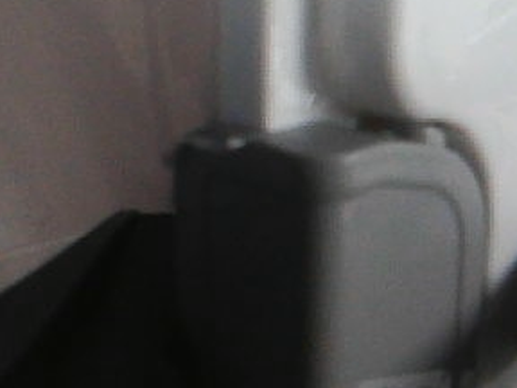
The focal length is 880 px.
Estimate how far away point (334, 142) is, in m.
0.09
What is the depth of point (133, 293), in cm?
9.0
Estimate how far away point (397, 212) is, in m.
0.09
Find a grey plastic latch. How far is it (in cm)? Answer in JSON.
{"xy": [334, 239], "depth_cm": 8.2}
